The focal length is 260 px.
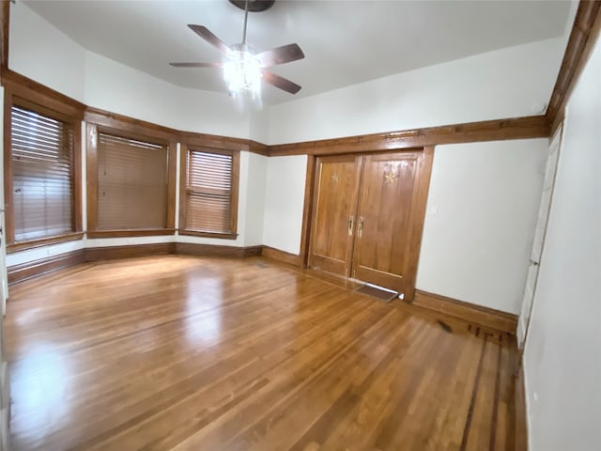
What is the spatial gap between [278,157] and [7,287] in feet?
13.4

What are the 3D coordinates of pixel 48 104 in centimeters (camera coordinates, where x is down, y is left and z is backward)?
(-147, 307, -313)

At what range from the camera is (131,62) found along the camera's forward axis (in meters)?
3.79

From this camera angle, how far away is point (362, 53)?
10.3 ft

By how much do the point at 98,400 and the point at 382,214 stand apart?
3.48 meters

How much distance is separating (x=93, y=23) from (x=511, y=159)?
489 centimetres

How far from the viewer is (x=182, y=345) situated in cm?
211

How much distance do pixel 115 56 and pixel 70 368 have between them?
13.3 feet

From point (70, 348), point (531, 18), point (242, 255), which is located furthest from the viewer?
point (242, 255)

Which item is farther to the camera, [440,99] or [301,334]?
[440,99]

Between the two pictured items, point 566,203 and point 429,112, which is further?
point 429,112

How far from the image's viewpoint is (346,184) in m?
4.17

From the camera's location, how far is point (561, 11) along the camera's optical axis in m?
2.23

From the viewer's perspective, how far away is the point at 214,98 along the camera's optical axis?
15.4 feet

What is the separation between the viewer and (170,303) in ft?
9.25

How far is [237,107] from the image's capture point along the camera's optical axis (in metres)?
4.77

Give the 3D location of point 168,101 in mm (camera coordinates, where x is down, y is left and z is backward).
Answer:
(-2148, 2277, -4434)

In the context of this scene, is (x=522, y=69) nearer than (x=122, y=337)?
No

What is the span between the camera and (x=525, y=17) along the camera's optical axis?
91.7 inches

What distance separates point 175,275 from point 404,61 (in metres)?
4.21

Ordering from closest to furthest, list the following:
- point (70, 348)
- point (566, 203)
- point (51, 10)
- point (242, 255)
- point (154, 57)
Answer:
1. point (566, 203)
2. point (70, 348)
3. point (51, 10)
4. point (154, 57)
5. point (242, 255)

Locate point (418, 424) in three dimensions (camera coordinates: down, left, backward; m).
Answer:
(1.18, -0.70, -1.53)

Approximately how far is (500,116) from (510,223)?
1157 mm
